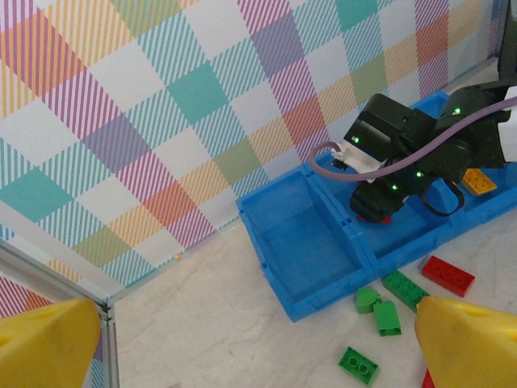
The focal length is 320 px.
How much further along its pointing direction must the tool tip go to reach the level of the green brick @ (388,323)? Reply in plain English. Along the tool axis, the green brick @ (388,323) sits beyond the tool tip by 26.3 centimeters.
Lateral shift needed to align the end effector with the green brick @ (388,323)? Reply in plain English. With respect to the gripper tips, the lateral displacement of the green brick @ (388,323) is 19.7 centimeters right.
